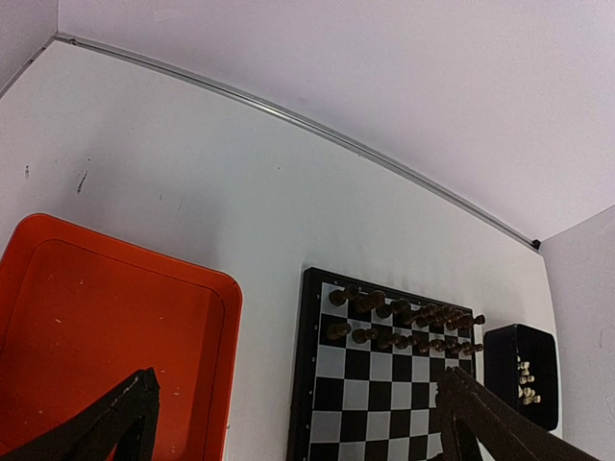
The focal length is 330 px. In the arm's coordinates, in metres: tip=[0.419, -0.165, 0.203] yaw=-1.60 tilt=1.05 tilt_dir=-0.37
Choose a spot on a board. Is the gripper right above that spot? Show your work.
Board: pixel (363, 399)
Spot straight below the gripper: (183, 384)
Error right in the picture ≈ 0.173 m
Error up in the picture ≈ -0.010 m
Picture right, in the arm's axes = (cos(yaw), sin(yaw)) = (cos(-1.60), sin(-1.60)) = (-0.029, -1.000)
Picture up, in the arm's axes = (-sin(yaw), cos(yaw)) = (1.000, -0.029)
Move = error right × picture right + error up × picture up = 0.173 × (-0.029, -1.000) + (-0.010) × (1.000, -0.029) = (-0.015, -0.173) m
Goal = tip + move = (0.419, -0.165) + (-0.015, -0.173) = (0.404, -0.338) m
Distance to move = √((-0.015)² + (-0.173)²) = 0.174 m
Lined up (within 0.02 m)? 0.174 ≥ 0.02, so no
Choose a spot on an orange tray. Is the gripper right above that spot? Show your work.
Orange tray: pixel (97, 307)
Spot straight below the gripper: (183, 384)
Error right in the picture ≈ -0.081 m
Error up in the picture ≈ 0.052 m
Picture right, in the arm's axes = (cos(yaw), sin(yaw)) = (cos(-1.60), sin(-1.60)) = (-0.029, -1.000)
Picture up, in the arm's axes = (-sin(yaw), cos(yaw)) = (1.000, -0.029)
Move = error right × picture right + error up × picture up = -0.081 × (-0.029, -1.000) + 0.052 × (1.000, -0.029) = (0.054, 0.079) m
Goal = tip + move = (0.419, -0.165) + (0.054, 0.079) = (0.473, -0.086) m
Distance to move = √(0.054² + 0.079²) = 0.096 m
Lined up (within 0.02 m)? 0.096 ≥ 0.02, so no
